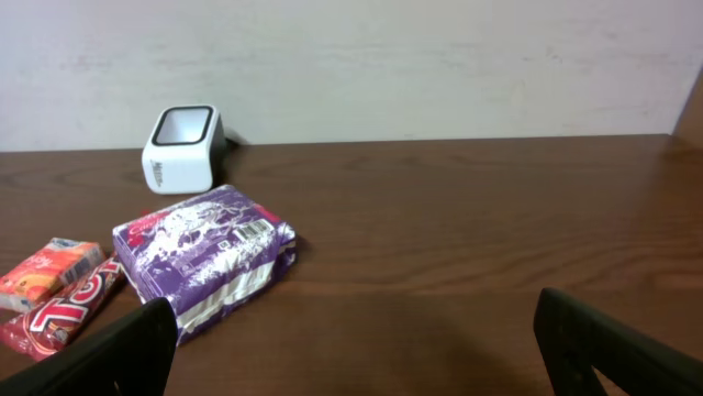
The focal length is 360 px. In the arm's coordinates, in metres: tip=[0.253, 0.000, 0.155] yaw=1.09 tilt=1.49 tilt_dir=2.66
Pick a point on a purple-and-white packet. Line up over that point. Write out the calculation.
Purple-and-white packet: pixel (205, 251)
Going straight down, the gripper lands: below the picture
Gap right in the picture ≈ -0.117 m
Gap up in the picture ≈ 0.158 m
Picture right, in the arm's axes = (cos(yaw), sin(yaw)) = (cos(1.09), sin(1.09)) = (0.462, 0.887)
Picture up, in the arm's axes = (-sin(yaw), cos(yaw)) = (-0.887, 0.462)
Move = gap right * picture right + gap up * picture up = -0.117 * (0.462, 0.887) + 0.158 * (-0.887, 0.462) = (-0.194, -0.031) m
New position = tip + move = (0.253, 0.000) + (-0.194, -0.031) = (0.059, -0.031) m
Length of the move = sqrt((-0.194)^2 + (-0.031)^2) = 0.196 m
Already lined up (within 0.02 m)? 0.196 >= 0.02, so no
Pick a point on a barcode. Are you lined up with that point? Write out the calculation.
Barcode: pixel (257, 227)
Going straight down, the gripper lands: below the picture
Gap right in the picture ≈ -0.083 m
Gap up in the picture ≈ 0.192 m
Picture right, in the arm's axes = (cos(yaw), sin(yaw)) = (cos(1.09), sin(1.09)) = (0.462, 0.887)
Picture up, in the arm's axes = (-sin(yaw), cos(yaw)) = (-0.887, 0.462)
Move = gap right * picture right + gap up * picture up = -0.083 * (0.462, 0.887) + 0.192 * (-0.887, 0.462) = (-0.209, 0.015) m
New position = tip + move = (0.253, 0.000) + (-0.209, 0.015) = (0.044, 0.015) m
Length of the move = sqrt((-0.209)^2 + 0.015^2) = 0.210 m
Lined up (within 0.02 m)? 0.210 >= 0.02, so no
